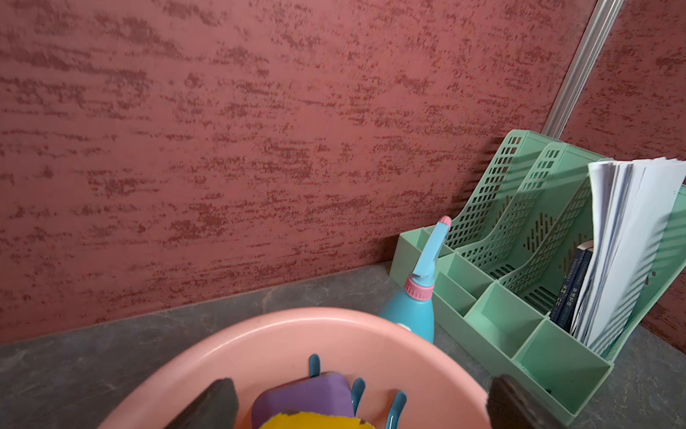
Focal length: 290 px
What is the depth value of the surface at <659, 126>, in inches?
21.0 in from the camera.
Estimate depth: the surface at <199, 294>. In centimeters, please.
Approximately 46.1 cm.
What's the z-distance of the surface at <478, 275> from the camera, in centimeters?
Close to 46.5 cm.
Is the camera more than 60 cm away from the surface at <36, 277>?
No.
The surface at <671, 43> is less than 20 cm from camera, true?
No.
